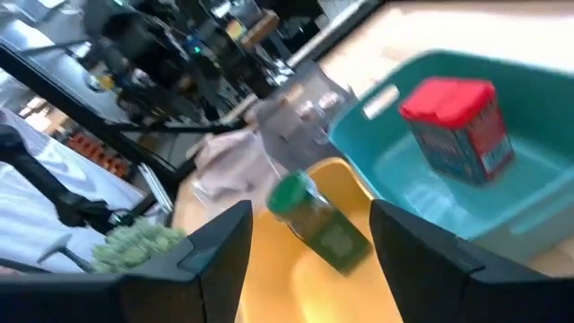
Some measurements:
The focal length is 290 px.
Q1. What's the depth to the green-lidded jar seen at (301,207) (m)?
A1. ~0.237 m

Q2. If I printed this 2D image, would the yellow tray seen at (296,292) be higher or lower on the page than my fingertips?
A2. Lower

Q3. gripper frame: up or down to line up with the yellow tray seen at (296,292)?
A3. Down

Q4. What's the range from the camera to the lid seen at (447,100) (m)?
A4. ~0.233 m

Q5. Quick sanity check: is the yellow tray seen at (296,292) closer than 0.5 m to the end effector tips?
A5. Yep

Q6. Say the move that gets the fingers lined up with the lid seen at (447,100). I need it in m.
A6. Right: 0.120 m / up: 0.022 m

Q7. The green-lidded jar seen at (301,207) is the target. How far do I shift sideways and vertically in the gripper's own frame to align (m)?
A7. Right: 0.003 m / down: 0.062 m

